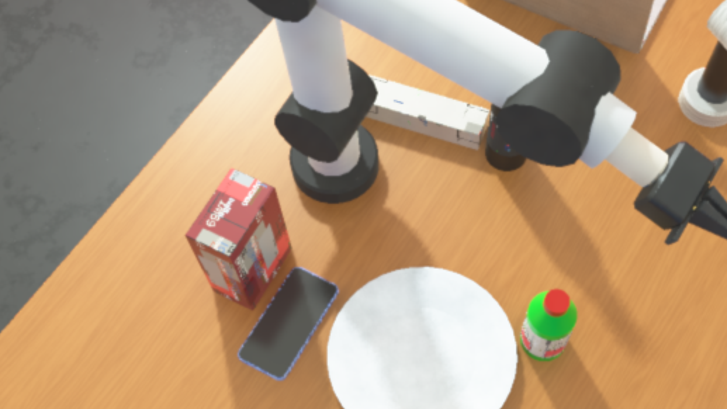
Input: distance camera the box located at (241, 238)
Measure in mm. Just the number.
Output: 1060
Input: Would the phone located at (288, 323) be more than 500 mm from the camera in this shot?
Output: Yes.
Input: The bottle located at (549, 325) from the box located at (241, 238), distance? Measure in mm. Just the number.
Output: 374
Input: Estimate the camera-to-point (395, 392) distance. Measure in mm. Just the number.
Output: 1128
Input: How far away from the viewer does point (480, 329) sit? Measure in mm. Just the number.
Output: 1157
